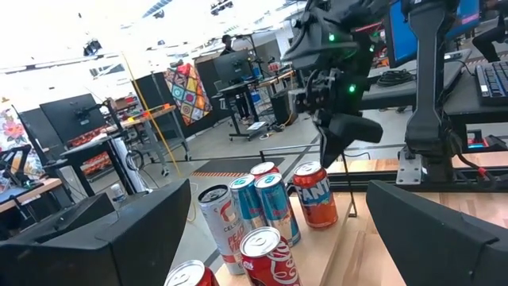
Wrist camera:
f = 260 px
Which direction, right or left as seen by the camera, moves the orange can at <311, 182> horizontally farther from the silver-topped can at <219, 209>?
Right
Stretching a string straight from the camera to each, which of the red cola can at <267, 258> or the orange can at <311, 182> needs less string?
The red cola can
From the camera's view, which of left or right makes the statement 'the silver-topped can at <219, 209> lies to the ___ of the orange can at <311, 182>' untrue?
Right
